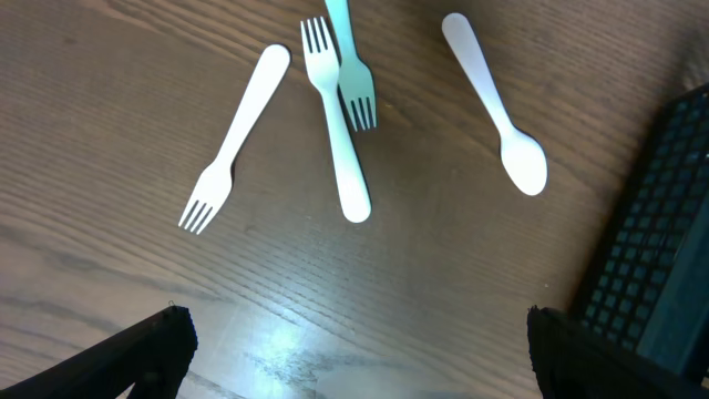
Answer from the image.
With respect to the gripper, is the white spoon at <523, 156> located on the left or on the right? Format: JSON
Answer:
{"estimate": "right"}
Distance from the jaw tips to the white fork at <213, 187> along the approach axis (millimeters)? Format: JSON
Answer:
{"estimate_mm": 188}
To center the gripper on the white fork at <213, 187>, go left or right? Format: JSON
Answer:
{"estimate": "left"}
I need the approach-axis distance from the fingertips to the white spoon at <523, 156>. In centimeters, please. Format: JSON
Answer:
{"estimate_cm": 20.2}
